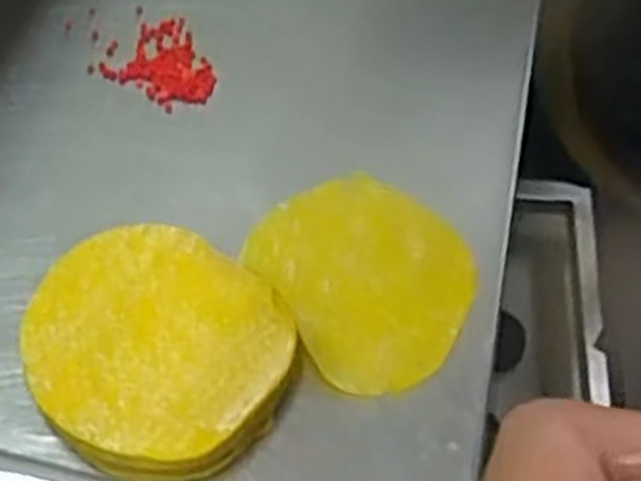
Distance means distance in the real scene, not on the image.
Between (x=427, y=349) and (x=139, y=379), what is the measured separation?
0.087m

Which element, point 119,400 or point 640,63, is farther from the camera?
point 640,63

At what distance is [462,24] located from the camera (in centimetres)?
72.8

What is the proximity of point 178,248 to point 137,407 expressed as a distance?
5.4 centimetres

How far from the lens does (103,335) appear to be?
281mm

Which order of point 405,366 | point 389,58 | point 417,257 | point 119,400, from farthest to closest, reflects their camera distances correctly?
point 389,58
point 417,257
point 405,366
point 119,400

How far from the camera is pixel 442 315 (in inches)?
12.34

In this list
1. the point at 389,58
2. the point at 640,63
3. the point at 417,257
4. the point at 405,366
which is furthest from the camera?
the point at 389,58

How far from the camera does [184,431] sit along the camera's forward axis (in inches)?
10.43

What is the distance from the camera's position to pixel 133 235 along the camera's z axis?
0.301 m

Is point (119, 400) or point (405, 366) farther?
point (405, 366)

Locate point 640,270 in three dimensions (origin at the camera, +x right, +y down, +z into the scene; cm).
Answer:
(23.1, 2.5, 78.0)

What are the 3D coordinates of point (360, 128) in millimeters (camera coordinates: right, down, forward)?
(27, -82, 776)

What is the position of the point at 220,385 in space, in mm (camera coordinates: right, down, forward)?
(-28, 41, 275)

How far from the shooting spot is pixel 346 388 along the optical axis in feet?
0.961

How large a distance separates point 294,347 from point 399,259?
0.057m

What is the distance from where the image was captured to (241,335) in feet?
0.934

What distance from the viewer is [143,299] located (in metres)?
0.289

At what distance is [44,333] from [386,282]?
0.357ft

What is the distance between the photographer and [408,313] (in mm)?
313

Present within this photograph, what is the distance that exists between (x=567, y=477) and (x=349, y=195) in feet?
0.616

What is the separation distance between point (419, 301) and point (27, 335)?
0.121 metres

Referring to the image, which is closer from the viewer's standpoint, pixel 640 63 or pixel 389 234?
pixel 389 234
